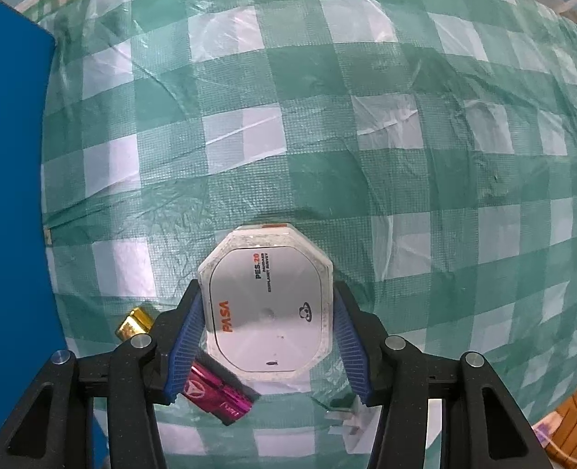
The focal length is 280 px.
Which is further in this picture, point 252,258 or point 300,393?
point 300,393

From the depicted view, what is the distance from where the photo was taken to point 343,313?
10.0cm

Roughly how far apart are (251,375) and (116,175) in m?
0.113

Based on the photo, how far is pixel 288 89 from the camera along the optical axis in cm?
11.6

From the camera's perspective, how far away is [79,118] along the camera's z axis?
0.373 ft

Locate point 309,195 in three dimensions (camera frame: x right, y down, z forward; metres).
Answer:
(0.009, -0.017, 0.123)

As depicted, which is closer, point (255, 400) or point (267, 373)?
point (267, 373)

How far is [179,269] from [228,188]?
45 millimetres

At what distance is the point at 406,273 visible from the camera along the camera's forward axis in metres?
0.128

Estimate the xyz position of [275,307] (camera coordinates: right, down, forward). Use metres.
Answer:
(-0.005, 0.028, 0.109)

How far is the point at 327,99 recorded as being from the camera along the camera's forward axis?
117mm

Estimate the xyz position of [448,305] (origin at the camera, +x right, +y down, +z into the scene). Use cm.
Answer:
(8.5, 3.9, 13.1)

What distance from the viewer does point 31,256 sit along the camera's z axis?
109 millimetres

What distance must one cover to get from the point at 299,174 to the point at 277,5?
0.297 feet

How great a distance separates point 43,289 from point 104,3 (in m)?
0.180

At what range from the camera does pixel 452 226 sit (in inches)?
4.94

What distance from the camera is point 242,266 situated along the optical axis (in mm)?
110

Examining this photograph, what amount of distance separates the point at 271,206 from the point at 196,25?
101 mm

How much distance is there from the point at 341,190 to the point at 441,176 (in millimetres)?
53

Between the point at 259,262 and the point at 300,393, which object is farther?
the point at 300,393

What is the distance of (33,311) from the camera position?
105 millimetres
